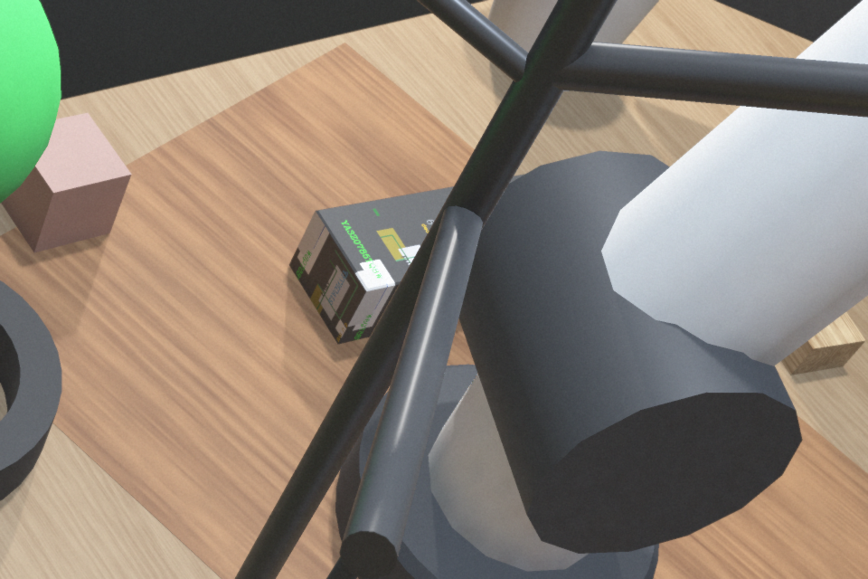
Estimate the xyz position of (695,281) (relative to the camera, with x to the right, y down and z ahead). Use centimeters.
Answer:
(8.3, -0.2, 53.3)

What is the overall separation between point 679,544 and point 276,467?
17.9 centimetres

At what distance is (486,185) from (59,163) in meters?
0.38

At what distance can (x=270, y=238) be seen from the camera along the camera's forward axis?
738 mm

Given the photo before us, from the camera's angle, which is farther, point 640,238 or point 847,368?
point 847,368

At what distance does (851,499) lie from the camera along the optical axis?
77.1 centimetres

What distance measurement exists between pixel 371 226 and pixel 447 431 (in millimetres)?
119

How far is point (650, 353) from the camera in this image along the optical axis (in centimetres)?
53.5

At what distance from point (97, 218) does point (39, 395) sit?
0.11 metres

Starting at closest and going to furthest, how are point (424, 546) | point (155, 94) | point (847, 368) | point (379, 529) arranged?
point (379, 529) → point (424, 546) → point (155, 94) → point (847, 368)

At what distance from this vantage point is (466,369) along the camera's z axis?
2.235 ft

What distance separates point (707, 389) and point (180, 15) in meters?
0.64

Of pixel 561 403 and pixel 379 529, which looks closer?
pixel 379 529

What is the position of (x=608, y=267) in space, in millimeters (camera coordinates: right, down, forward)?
(57, -7, 555)

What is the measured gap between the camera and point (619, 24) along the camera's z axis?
2.802 ft

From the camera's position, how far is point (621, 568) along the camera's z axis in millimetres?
643

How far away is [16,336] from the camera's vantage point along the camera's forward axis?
0.62 m

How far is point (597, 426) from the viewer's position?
1.730ft

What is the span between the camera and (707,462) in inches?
22.10

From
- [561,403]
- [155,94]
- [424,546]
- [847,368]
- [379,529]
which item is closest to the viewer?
[379,529]

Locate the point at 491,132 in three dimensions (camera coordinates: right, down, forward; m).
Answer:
(0.011, -0.030, 0.324)

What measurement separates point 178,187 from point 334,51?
0.468ft
